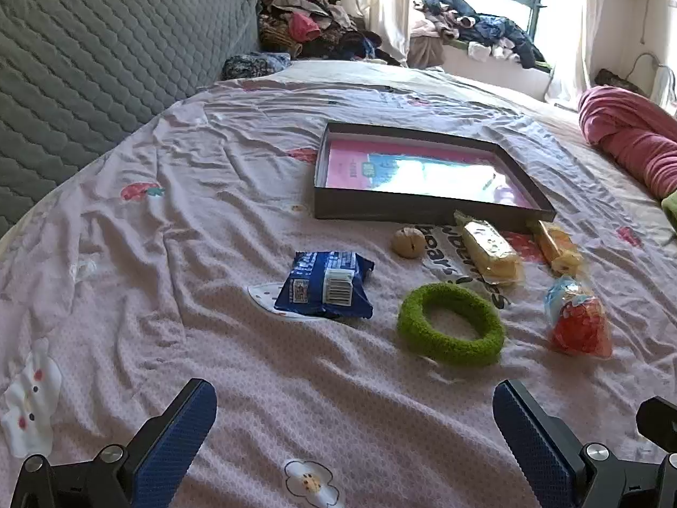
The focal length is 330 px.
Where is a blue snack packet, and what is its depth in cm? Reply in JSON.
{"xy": [328, 284], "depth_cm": 24.4}
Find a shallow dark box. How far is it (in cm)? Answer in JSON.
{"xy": [358, 210], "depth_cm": 35.5}
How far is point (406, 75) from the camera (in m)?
1.235
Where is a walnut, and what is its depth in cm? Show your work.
Pixel: (409, 241)
Endpoints: (391, 242), (426, 243)
Apparent size = √((426 - 391)² + (243 - 242)²) = 35 px
True size ≈ 3.5 cm
Distance from the camera = focal length × true size / apparent size = 330 × 3.5 / 35 = 33.0 cm
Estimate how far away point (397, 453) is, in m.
0.170
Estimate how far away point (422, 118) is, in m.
0.624
